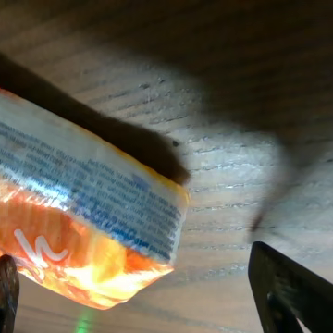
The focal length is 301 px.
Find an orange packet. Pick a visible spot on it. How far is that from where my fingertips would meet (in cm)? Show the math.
Where the fingertips would meet: at (123, 275), depth ≈ 9.5 cm
Orange packet: at (35, 195), depth ≈ 7.1 cm
Ahead = object depth - fingertip depth = 7.1 - 9.5 = -2.4 cm
Right of the fingertips ≈ -2.1 cm
Down from the fingertips ≈ -2.8 cm
Distance = √(ahead² + right² + down²) = √((-2.4)² + (-2.1)² + (-2.8)²) = 4.2 cm
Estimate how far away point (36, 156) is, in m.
0.07
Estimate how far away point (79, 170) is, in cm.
7.5
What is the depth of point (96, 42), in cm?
6.8
